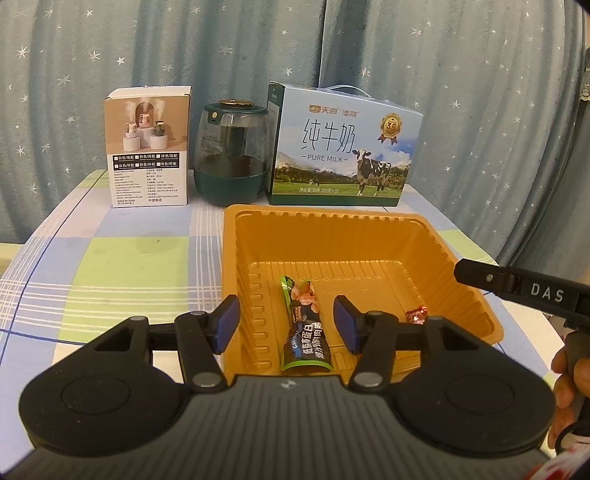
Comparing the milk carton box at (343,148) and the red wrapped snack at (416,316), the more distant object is the milk carton box.
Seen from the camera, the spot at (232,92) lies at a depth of 0.587 m.
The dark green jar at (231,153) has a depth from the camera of 0.390 m.
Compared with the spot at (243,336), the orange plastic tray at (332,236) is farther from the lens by 0.144 m.
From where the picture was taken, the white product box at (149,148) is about 0.364 m away.
